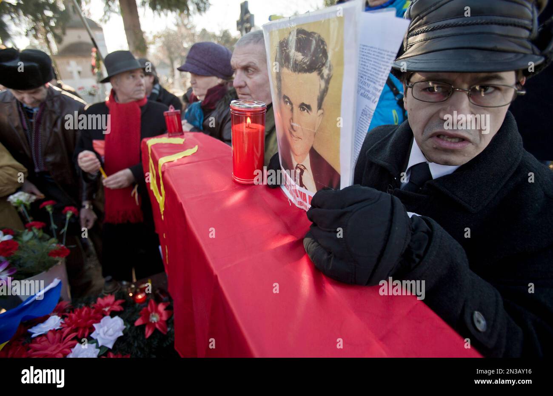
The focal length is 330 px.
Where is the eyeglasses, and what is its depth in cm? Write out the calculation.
Pixel: (473, 93)
Edges: (405, 86), (523, 94)
Apparent span = sqrt((523 - 405)^2 + (94 - 86)^2) = 118 px
Actual span: about 15.6 cm
Distance from the camera = focal length * actual span / apparent span = 330 * 15.6 / 118 = 43.6 cm
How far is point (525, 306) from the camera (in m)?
0.40
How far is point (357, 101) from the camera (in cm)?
34.8
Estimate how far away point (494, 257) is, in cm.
44.8
